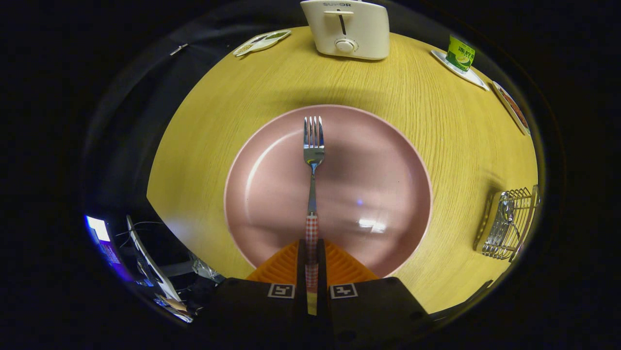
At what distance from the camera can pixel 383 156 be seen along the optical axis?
5.93 inches

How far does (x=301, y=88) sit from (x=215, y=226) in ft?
0.844

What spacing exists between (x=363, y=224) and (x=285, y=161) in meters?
0.110

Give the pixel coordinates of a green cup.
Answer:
(459,54)

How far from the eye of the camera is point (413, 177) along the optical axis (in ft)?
0.443

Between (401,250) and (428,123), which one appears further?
(428,123)

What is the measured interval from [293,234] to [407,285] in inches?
6.19

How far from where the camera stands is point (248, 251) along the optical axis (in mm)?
145

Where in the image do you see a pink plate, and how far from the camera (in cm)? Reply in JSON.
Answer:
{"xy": [388, 160], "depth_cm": 14.9}

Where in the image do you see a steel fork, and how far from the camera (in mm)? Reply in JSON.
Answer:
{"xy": [313, 145], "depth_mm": 162}

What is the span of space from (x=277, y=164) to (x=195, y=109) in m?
0.291

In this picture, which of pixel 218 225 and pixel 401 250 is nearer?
pixel 401 250

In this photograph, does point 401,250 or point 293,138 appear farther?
point 293,138

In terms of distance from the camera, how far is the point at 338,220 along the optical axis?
0.150m

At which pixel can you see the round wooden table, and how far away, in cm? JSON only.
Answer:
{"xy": [194, 160], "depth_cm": 21.1}

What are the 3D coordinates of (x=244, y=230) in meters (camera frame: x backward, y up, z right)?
(-0.156, -0.062, -0.077)

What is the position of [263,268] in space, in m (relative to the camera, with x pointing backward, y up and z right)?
(-0.089, -0.068, -0.035)

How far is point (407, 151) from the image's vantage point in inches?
5.29

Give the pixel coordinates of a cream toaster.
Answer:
[347,28]

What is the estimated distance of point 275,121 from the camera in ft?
0.498

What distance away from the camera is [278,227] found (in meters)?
0.158

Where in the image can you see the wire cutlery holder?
(509,224)

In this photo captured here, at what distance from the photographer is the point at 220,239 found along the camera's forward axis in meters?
0.177
